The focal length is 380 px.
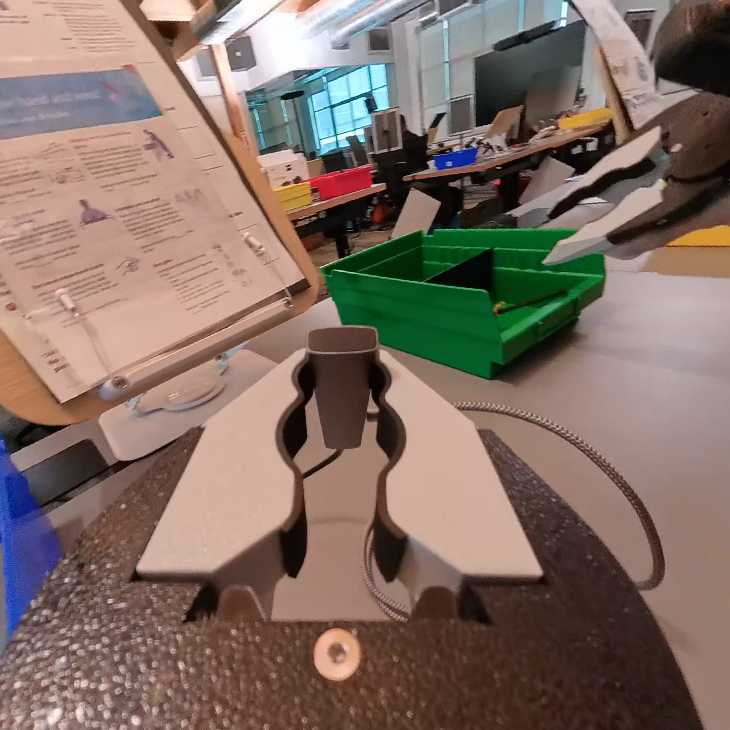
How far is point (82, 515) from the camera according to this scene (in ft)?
1.06

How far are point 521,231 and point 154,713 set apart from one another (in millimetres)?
587

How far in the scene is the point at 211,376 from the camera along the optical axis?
0.52m

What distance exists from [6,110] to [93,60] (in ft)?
0.36

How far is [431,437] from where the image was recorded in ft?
0.31

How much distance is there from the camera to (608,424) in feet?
1.07

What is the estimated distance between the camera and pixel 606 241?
0.34 m

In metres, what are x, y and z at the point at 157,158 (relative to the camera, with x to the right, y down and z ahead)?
(-0.217, -0.210, 0.398)

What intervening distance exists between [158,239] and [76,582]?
0.39 meters

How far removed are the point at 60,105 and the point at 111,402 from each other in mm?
283

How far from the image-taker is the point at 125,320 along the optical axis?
0.33m

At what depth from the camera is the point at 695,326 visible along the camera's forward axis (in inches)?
17.51

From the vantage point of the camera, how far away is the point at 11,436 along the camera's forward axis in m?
1.85

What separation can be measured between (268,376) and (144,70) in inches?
19.06

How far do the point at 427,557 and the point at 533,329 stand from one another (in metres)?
0.38

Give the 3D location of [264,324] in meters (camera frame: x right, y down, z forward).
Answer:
(-0.110, -0.040, 0.409)

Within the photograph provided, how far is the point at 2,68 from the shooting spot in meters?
0.34

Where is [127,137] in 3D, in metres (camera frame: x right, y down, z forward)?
(-0.240, -0.224, 0.386)
